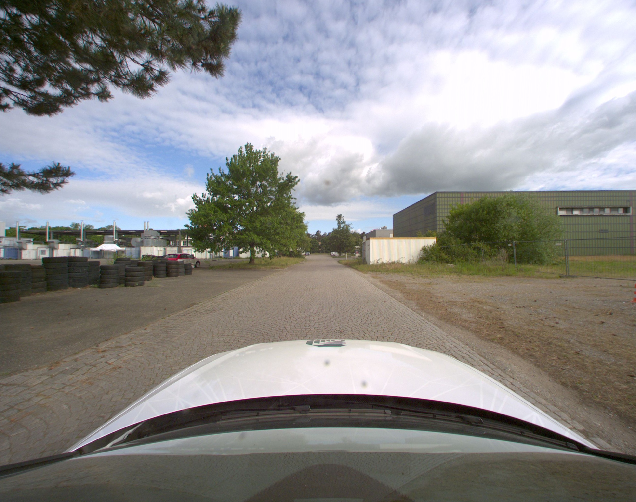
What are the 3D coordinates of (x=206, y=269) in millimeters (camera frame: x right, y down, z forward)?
(-11119, 1892, 22884)

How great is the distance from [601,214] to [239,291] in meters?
52.3

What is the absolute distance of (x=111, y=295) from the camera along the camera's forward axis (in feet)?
28.0

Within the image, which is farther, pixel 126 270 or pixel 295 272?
pixel 295 272

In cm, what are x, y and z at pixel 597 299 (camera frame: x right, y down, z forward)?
(803, 145, 695)

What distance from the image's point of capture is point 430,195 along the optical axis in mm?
38314

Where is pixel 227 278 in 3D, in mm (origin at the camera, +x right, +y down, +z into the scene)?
(-5919, 1754, 14753)

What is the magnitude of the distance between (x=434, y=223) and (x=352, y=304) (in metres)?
34.7

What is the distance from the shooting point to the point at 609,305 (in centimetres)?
627

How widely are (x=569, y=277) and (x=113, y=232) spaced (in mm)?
77452

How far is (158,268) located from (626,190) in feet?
198

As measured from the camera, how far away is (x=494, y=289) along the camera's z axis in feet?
29.7

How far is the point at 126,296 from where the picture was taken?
8182 mm

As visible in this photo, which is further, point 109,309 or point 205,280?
point 205,280

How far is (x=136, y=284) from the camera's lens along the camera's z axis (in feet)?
33.5

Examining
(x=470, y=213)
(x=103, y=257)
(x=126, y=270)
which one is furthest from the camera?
(x=103, y=257)

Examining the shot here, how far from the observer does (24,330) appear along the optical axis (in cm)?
473

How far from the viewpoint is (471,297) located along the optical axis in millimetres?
7709

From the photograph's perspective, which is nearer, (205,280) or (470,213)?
(205,280)

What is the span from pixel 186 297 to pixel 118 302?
1842 mm

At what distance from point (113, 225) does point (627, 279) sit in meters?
79.1

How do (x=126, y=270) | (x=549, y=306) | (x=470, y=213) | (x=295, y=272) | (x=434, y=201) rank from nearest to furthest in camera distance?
(x=549, y=306)
(x=126, y=270)
(x=295, y=272)
(x=470, y=213)
(x=434, y=201)

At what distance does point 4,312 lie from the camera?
622cm
